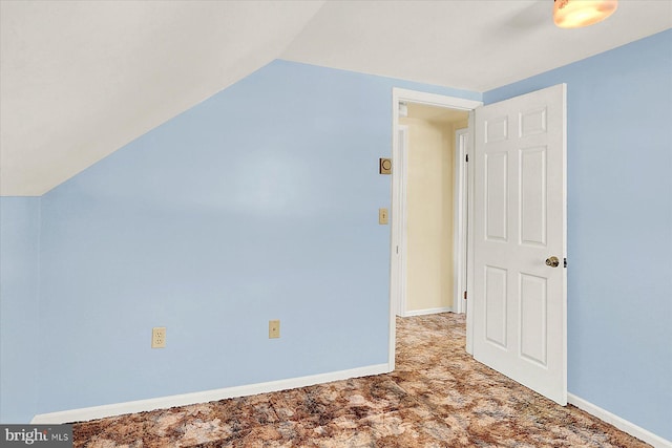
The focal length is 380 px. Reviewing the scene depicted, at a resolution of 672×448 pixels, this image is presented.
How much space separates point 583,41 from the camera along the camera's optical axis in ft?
7.37

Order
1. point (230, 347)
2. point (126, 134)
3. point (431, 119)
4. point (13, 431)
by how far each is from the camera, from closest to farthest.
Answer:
point (13, 431) → point (126, 134) → point (230, 347) → point (431, 119)

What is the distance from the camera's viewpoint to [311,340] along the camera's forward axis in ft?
8.88

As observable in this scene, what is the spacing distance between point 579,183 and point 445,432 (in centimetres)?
177

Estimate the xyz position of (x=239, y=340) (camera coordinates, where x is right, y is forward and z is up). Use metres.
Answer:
(-0.63, 2.52, -0.76)

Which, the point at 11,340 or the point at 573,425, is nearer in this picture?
the point at 11,340

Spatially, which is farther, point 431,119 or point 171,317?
point 431,119

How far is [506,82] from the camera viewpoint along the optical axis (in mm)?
2986

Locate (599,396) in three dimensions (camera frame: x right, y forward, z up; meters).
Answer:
(1.63, 2.37, -1.07)

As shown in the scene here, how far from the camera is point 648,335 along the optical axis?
2.13 metres

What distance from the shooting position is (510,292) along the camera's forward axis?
285cm

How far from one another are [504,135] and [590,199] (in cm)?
78

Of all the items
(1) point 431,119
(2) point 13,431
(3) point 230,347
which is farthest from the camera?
(1) point 431,119

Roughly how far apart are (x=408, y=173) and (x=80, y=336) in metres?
3.60

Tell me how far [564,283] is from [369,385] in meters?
1.47

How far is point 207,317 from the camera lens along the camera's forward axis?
244cm

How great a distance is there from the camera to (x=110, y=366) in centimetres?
225

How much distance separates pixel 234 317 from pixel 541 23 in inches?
97.0

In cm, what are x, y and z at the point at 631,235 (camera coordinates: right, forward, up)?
(171, 221, -7)

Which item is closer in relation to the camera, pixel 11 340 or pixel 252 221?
pixel 11 340

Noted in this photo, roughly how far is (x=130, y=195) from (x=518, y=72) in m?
2.75

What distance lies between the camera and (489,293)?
3.05 meters

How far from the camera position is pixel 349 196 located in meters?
2.80
